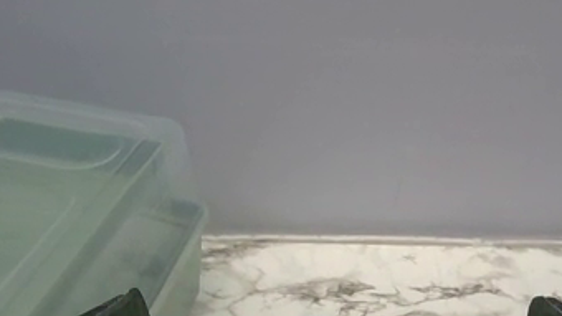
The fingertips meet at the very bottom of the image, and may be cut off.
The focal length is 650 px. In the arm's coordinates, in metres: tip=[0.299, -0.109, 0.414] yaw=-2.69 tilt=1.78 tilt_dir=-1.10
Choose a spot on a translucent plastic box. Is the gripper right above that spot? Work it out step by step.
Translucent plastic box: pixel (32, 209)
Spot straight below the gripper: below the image
Error right in the image ≈ -0.210 m
Error up in the image ≈ 0.260 m
Image right, in the arm's axes = (cos(yaw), sin(yaw)) = (cos(-2.69), sin(-2.69)) = (-0.900, -0.436)
Image up, in the arm's axes = (-sin(yaw), cos(yaw)) = (0.436, -0.900)
Move = error right · image right + error up · image up = -0.210 · (-0.900, -0.436) + 0.260 · (0.436, -0.900) = (0.302, -0.142) m
Goal = tip + move = (0.299, -0.109) + (0.302, -0.142) = (0.601, -0.251) m
Length of the move = √(0.302² + (-0.142)²) = 0.334 m
Lined up (within 0.02 m)? 0.334 ≥ 0.02, so no
